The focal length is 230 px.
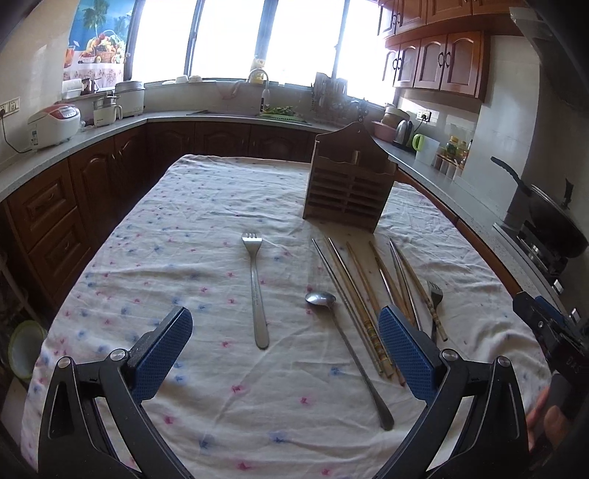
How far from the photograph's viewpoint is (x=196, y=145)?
4.158ft

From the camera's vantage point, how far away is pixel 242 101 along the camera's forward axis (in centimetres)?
156.1

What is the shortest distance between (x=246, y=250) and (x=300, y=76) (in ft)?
6.414

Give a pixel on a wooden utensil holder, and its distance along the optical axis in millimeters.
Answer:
(350,184), 362 millimeters

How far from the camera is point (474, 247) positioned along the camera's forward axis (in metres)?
0.464

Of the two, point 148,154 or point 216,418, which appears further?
point 148,154

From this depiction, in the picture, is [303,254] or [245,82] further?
[245,82]

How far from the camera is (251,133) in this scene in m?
1.250

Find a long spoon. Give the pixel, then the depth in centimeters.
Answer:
(354,353), 20.2 centimeters

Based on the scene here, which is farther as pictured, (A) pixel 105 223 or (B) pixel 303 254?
(A) pixel 105 223

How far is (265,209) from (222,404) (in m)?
0.326

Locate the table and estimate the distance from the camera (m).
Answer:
[184, 228], 0.326 m

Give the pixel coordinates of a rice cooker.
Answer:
(55,123)

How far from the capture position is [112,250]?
0.848 feet

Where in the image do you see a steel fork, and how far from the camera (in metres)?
(255, 284), 0.262 metres

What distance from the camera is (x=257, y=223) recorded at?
0.368 metres

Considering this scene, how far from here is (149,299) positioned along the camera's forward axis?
214mm

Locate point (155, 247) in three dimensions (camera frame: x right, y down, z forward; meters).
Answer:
(-0.177, 0.007, 0.281)

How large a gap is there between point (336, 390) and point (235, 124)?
1.375 metres

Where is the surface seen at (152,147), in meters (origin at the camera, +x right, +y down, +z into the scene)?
(-0.871, -0.629, 1.237)

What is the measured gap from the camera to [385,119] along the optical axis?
4.797 ft

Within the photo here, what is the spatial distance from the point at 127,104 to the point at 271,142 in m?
1.176
